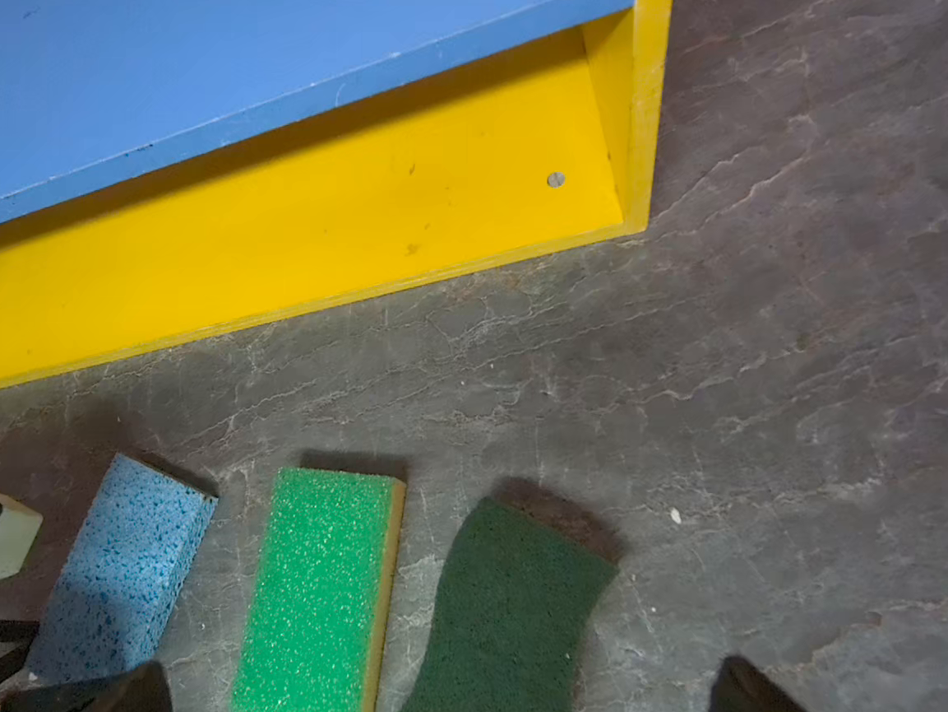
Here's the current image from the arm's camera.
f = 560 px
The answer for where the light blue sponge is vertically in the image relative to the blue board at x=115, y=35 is down.
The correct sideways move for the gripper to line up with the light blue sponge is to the left.
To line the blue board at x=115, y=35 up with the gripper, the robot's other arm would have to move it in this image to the right.
